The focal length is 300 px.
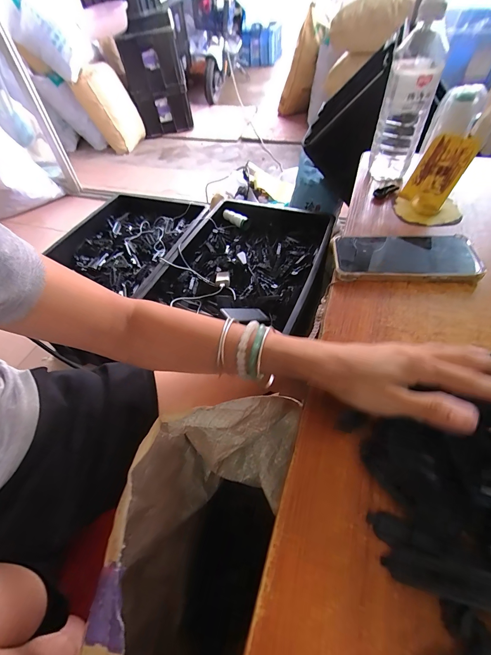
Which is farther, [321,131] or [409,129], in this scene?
[321,131]

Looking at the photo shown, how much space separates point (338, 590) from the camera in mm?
198

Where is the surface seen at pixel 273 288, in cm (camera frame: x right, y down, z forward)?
(8.1, -11.3, 88.0)

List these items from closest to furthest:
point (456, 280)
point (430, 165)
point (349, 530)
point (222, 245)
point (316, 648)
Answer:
point (316, 648), point (349, 530), point (456, 280), point (430, 165), point (222, 245)

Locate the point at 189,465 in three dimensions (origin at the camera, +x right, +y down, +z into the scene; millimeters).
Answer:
(-72, 176, 383)

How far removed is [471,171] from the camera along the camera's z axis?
0.59m

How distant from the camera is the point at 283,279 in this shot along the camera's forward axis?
0.90 metres

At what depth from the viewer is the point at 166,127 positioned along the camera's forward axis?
2.43 metres

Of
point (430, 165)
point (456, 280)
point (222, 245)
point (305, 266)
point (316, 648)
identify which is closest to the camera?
point (316, 648)

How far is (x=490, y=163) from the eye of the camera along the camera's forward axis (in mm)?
571

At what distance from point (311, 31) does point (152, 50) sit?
1.11m

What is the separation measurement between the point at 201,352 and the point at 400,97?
47.7 cm

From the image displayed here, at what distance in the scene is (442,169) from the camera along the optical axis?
1.380ft

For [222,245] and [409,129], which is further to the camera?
[222,245]

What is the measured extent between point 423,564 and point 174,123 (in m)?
2.91

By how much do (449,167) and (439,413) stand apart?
0.38 metres

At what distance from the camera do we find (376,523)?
0.721 feet

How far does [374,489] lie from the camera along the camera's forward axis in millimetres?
236

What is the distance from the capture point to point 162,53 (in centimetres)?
214.7

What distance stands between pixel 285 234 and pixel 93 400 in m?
0.84

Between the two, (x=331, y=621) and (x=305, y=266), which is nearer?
(x=331, y=621)

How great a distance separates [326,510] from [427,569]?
0.220 feet

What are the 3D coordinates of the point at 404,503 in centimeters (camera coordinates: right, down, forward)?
(11.7, 13.0, 22.5)
